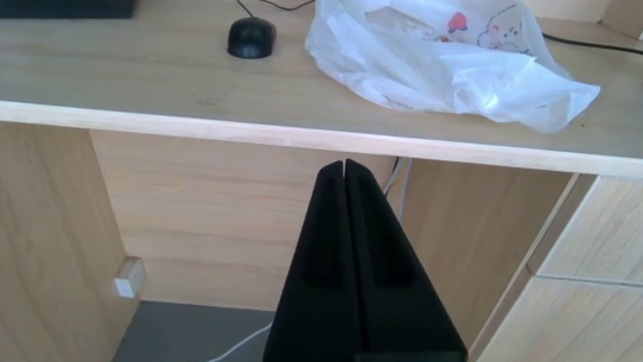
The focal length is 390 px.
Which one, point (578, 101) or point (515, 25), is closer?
point (578, 101)

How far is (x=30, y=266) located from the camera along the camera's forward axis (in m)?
0.697

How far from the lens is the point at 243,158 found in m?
0.886

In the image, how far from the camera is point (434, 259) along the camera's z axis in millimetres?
672

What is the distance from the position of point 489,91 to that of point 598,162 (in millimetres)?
128

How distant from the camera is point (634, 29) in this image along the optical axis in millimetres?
633

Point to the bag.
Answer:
[435, 39]

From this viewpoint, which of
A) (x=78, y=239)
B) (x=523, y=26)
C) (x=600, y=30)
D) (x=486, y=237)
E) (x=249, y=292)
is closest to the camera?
(x=523, y=26)

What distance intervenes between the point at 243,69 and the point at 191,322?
37.90 inches

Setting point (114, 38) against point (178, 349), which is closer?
point (114, 38)

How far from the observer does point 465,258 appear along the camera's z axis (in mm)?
549

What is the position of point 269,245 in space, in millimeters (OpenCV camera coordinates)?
(-145, 175, 1047)

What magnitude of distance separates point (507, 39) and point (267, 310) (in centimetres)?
99.5

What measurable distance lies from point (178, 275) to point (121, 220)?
0.785ft

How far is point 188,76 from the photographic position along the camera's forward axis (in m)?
0.379

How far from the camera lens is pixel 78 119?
0.315 m

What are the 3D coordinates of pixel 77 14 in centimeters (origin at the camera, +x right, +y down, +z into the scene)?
(-30.8, -20.8, 49.0)

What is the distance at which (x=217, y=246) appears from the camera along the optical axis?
1.047 m
